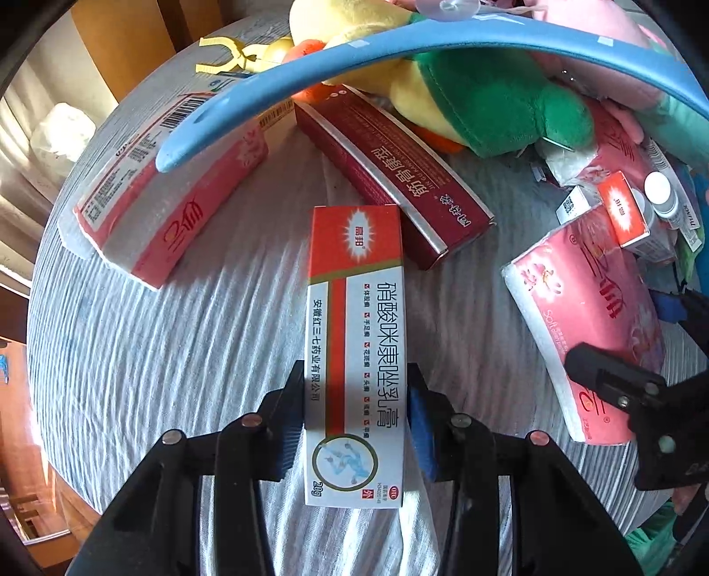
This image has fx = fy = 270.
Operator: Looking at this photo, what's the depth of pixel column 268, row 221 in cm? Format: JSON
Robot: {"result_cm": 14.8}
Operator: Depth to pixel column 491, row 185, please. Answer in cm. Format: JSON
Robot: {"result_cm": 15.9}
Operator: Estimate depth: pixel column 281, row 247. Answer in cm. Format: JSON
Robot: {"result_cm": 14.3}
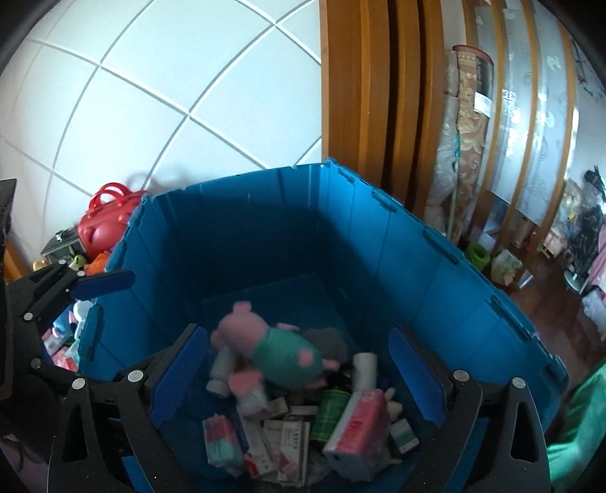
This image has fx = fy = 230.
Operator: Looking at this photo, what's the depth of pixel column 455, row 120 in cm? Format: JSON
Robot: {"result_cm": 71.0}
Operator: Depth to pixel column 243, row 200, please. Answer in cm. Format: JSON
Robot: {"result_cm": 46.8}
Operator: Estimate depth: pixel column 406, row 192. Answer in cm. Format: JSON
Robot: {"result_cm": 90.3}
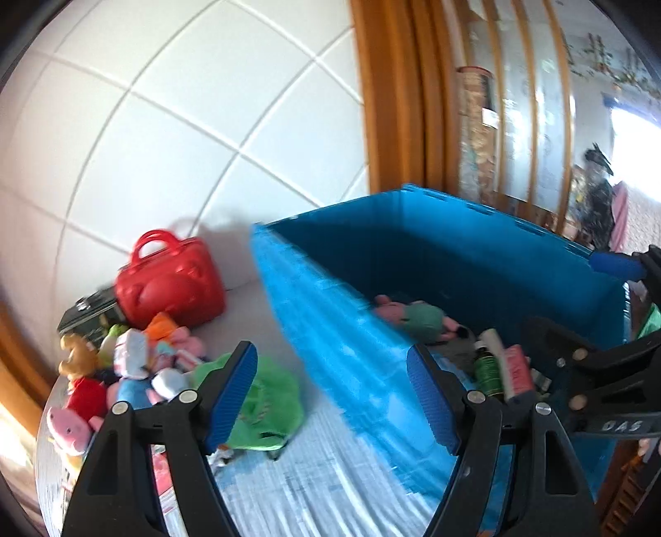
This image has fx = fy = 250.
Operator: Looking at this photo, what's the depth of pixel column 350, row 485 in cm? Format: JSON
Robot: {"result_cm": 30.8}
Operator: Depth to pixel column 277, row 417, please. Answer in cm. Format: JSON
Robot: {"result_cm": 40.9}
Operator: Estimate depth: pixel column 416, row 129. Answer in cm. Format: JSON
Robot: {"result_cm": 77.1}
